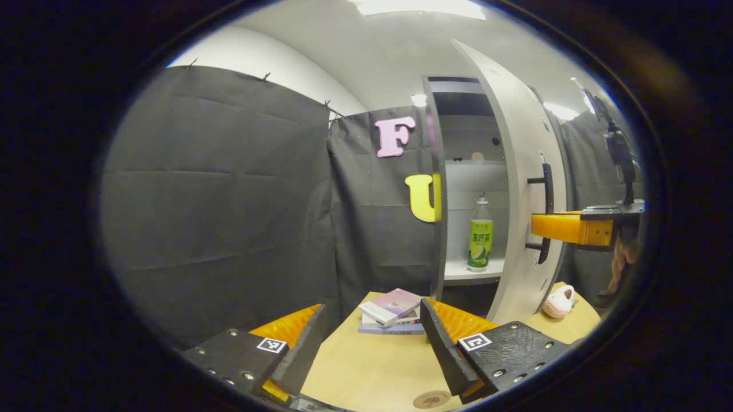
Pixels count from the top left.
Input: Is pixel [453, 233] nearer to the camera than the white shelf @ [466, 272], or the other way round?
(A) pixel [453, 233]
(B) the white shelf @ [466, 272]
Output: (B)
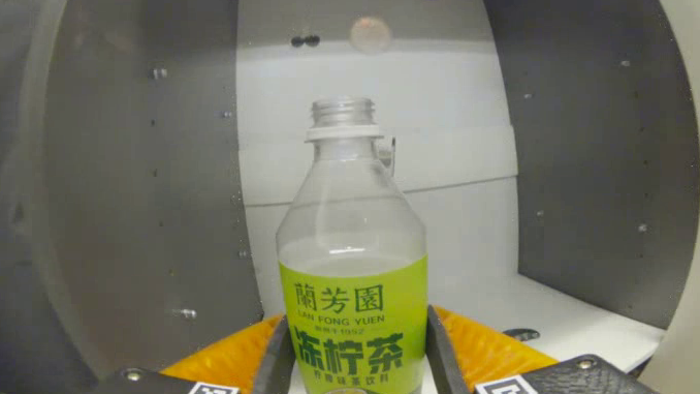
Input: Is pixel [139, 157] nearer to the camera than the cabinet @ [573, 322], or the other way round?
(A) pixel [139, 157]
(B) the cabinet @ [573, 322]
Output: (A)
